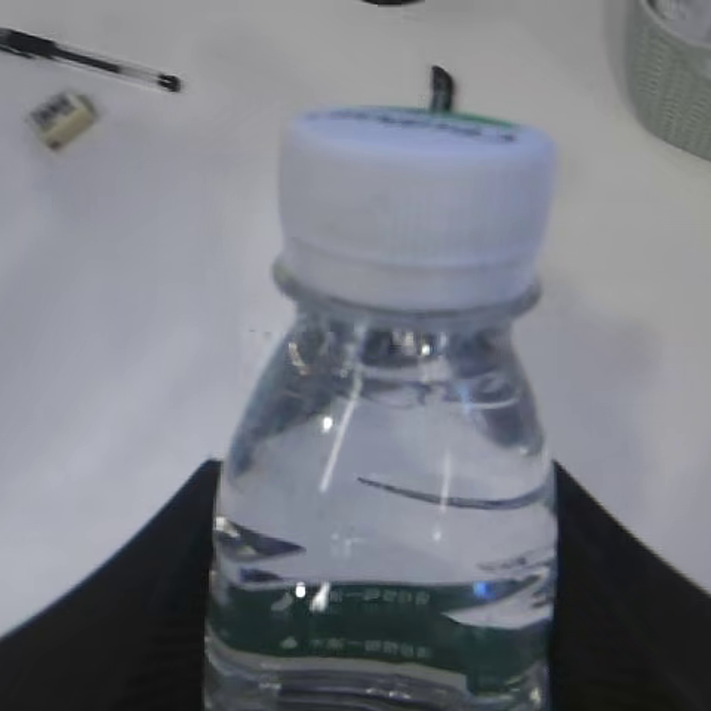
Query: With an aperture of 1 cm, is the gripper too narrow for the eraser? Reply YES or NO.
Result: YES
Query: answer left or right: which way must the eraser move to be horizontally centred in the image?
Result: right
